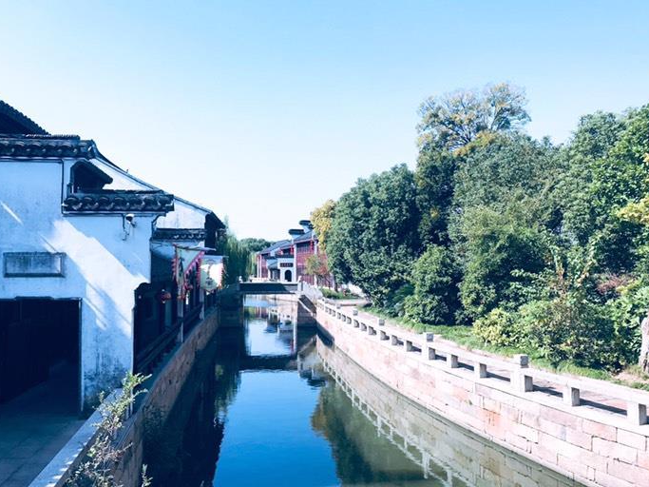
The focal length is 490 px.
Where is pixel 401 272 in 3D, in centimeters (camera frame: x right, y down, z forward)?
(410, 155, 2620)

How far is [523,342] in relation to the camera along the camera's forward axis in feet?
52.1

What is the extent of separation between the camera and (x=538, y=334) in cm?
1467

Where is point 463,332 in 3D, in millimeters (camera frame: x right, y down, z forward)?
(5496, 3522, 19513)

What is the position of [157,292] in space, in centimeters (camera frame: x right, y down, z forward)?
(-622, 182, 1820)

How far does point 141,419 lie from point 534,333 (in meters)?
11.2

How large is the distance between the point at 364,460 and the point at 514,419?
4.00m

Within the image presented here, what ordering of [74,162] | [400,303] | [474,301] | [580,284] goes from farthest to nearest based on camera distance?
[400,303] > [474,301] > [580,284] > [74,162]

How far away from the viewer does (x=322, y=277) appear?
47.7 meters

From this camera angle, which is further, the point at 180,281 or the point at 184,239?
the point at 184,239

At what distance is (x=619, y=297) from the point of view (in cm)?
1576

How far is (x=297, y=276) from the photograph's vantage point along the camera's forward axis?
201 ft

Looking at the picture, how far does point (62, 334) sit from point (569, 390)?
13545 millimetres

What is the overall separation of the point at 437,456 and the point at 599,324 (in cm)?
575

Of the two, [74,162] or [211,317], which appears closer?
[74,162]

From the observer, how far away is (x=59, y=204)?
9430mm

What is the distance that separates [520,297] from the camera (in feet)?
59.8

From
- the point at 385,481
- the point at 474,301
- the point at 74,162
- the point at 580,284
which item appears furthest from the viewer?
the point at 474,301

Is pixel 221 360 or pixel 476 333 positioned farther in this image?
pixel 221 360

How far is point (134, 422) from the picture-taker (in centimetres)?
882

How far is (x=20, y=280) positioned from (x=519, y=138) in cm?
2363

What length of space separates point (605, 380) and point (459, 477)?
445cm

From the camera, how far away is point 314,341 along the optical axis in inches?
1315
